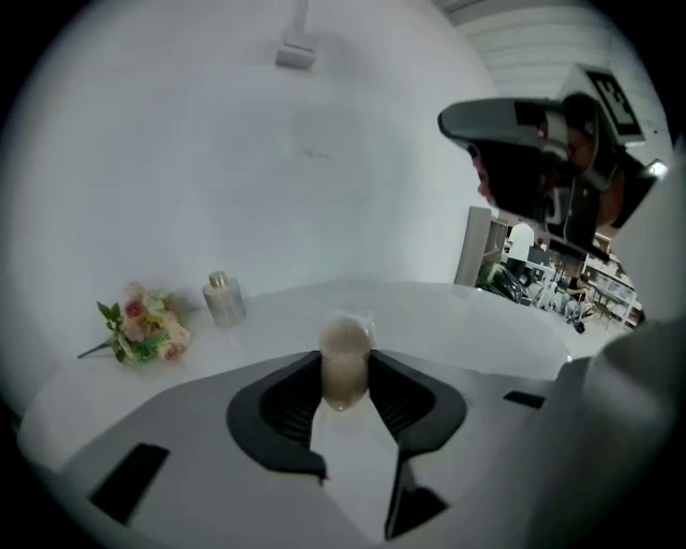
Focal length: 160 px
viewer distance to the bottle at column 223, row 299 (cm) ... 25
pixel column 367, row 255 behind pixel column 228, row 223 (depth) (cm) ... 20
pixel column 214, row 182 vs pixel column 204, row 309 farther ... pixel column 204, row 309
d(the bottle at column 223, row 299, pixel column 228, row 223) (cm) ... 15
